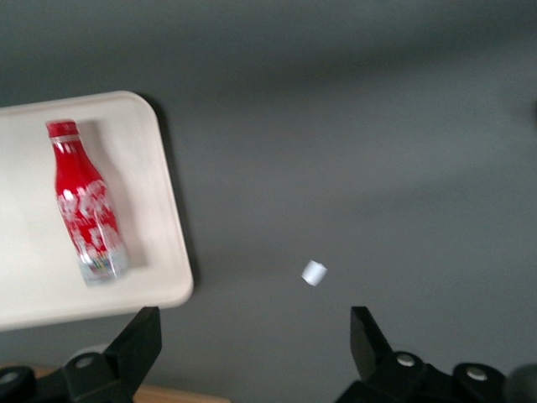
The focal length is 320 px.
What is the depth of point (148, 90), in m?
0.369
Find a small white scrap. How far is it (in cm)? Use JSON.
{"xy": [315, 272], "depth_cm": 42.9}
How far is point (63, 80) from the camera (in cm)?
36.3
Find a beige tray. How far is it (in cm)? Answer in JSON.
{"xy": [33, 278], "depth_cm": 41.6}
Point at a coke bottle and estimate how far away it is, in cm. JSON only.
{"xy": [86, 202], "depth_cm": 34.9}
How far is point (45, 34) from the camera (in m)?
0.351
